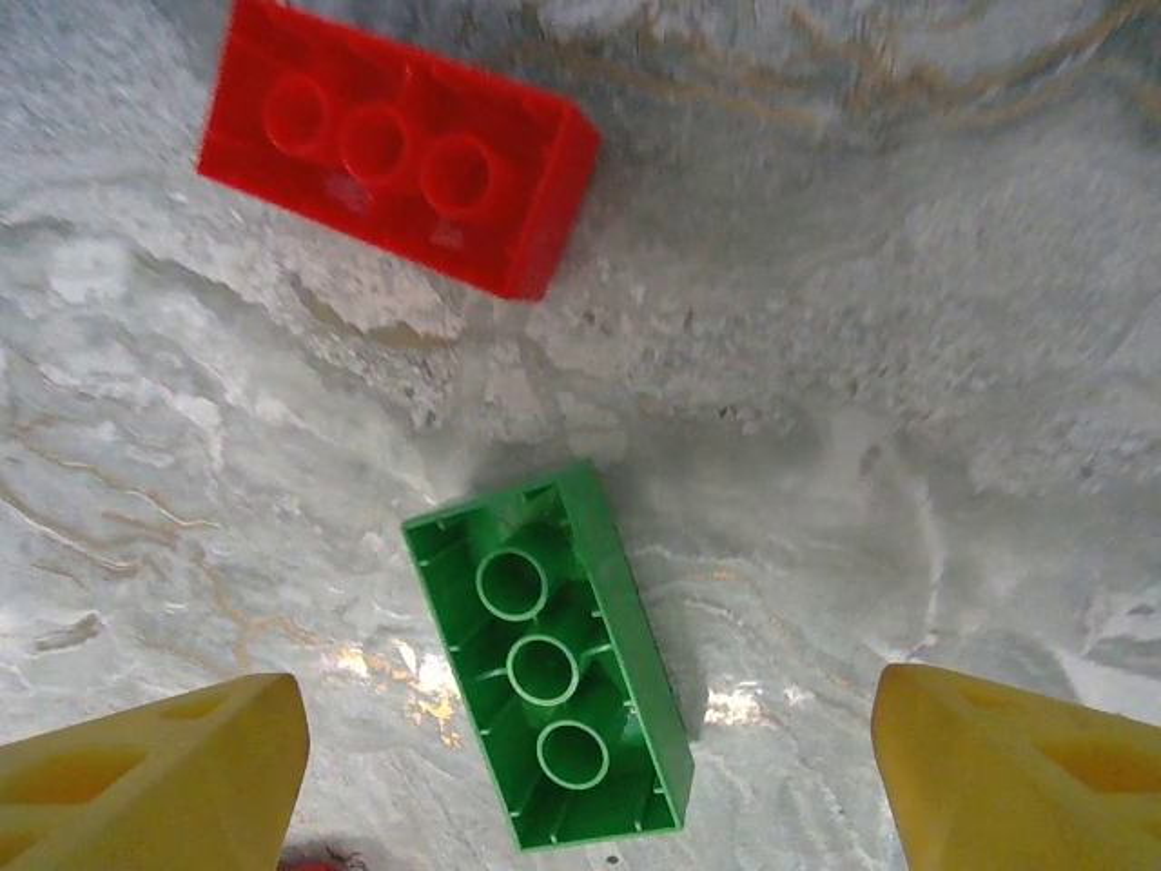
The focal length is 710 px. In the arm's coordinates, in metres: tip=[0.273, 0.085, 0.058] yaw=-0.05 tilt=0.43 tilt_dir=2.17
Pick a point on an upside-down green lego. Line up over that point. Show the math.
Upside-down green lego: at (554, 670)
Spot straight below the gripper: (641, 615)
Offset right in the picture ≈ -0.015 m
Offset up in the picture ≈ -0.011 m
Picture right, in the arm's axes = (cos(yaw), sin(yaw)) = (cos(-0.05), sin(-0.05)) = (0.999, -0.050)
Picture up, in the arm's axes = (-sin(yaw), cos(yaw)) = (0.050, 0.999)
Move = offset right × picture right + offset up × picture up = -0.015 × (0.999, -0.050) + (-0.011) × (0.050, 0.999) = (-0.016, -0.010) m
Target = tip + move = (0.273, 0.085) + (-0.016, -0.010) = (0.257, 0.075) m
Distance to move = √((-0.016)² + (-0.010)²) = 0.019 m
Lined up already (within 0.02 m)? 0.019 < 0.02, so yes
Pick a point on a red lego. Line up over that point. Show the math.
Red lego: at (390, 144)
Spot straight below the gripper: (641, 615)
Offset right in the picture ≈ -0.039 m
Offset up in the picture ≈ 0.082 m
Picture right, in the arm's axes = (cos(yaw), sin(yaw)) = (cos(-0.05), sin(-0.05)) = (0.999, -0.050)
Picture up, in the arm's axes = (-sin(yaw), cos(yaw)) = (0.050, 0.999)
Move = offset right × picture right + offset up × picture up = -0.039 × (0.999, -0.050) + 0.082 × (0.050, 0.999) = (-0.035, 0.084) m
Target = tip + move = (0.273, 0.085) + (-0.035, 0.084) = (0.238, 0.169) m
Distance to move = √((-0.035)² + 0.084²) = 0.091 m
Lined up already (within 0.02 m)? 0.091 ≥ 0.02, so no
